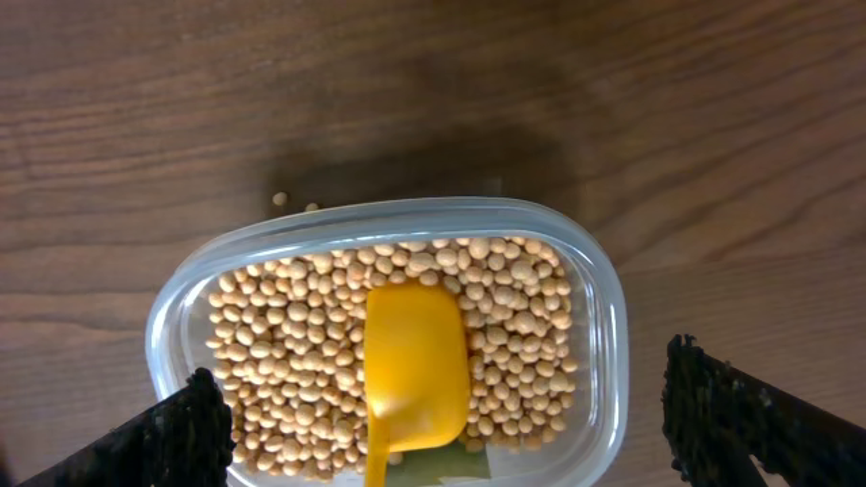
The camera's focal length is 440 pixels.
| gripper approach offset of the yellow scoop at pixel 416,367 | 5.1 cm |
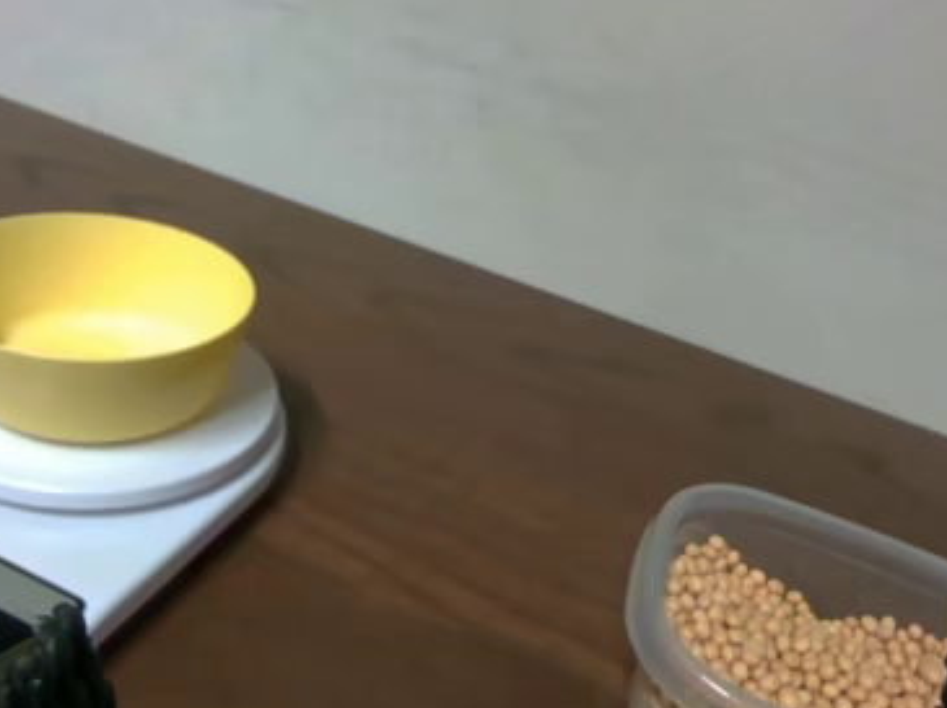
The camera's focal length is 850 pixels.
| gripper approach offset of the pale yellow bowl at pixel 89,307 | 26.7 cm |
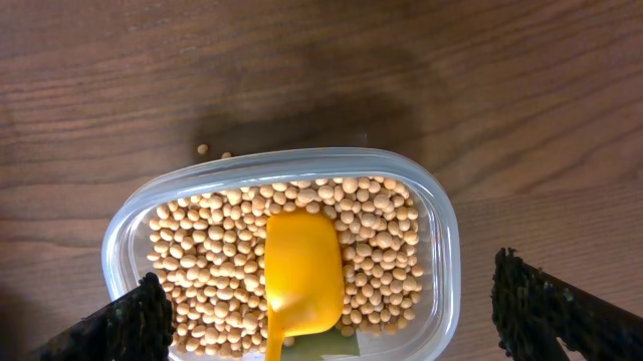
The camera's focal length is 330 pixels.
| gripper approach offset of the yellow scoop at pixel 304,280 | 5.0 cm |
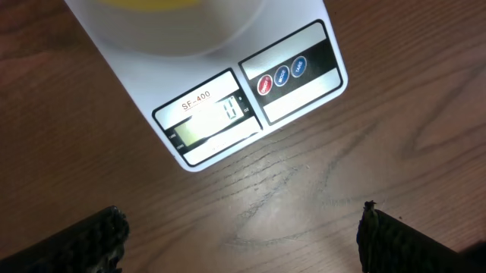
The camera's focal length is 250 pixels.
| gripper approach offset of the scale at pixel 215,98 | 10.6 cm |
